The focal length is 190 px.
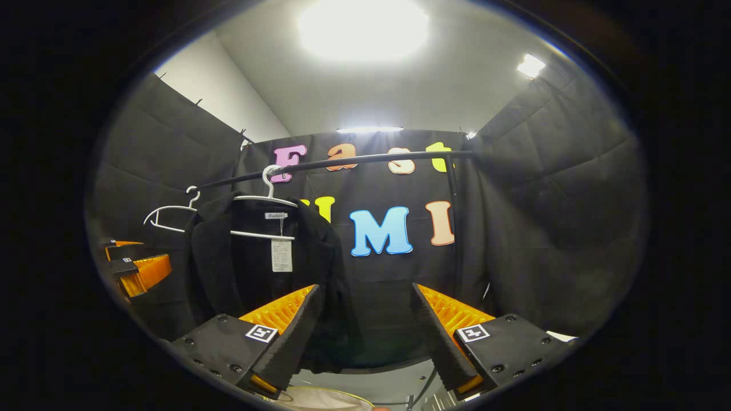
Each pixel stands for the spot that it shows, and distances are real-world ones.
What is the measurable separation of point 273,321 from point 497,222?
1116mm

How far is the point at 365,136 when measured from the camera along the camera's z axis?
124.8cm

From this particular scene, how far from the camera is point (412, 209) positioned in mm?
1062

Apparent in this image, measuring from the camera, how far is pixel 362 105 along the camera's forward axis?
208.2 cm

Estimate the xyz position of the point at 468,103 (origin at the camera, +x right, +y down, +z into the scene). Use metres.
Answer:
(1.374, -1.652, 1.802)

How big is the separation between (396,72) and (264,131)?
1.88 meters

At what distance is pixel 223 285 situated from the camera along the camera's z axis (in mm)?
243

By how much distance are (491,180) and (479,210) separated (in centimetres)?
23.5

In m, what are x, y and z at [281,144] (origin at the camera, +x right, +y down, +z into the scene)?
(-0.673, -0.591, 1.250)

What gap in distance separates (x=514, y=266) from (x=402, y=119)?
2492mm

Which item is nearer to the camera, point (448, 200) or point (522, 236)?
point (522, 236)

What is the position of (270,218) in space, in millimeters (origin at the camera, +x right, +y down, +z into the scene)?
(-233, 24, 397)

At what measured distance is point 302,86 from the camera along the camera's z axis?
164.4 cm

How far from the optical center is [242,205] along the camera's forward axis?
1.149ft

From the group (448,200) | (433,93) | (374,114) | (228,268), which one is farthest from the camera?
(374,114)

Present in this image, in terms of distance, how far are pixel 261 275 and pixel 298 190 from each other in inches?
33.92

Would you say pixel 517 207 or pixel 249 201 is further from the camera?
pixel 517 207

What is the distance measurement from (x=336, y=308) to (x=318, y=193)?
849mm

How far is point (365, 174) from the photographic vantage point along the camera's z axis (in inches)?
45.03

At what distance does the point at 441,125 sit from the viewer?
2.38 metres

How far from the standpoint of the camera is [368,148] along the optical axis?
3.974ft

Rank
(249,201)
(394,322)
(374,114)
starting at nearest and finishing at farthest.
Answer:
1. (249,201)
2. (394,322)
3. (374,114)

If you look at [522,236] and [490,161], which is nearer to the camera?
[522,236]
